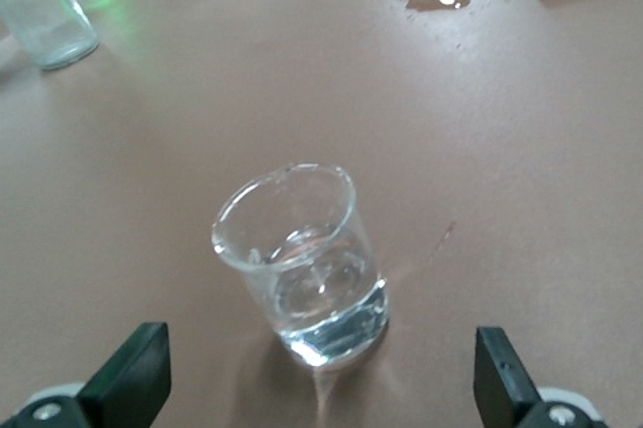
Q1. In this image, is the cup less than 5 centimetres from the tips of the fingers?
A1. yes

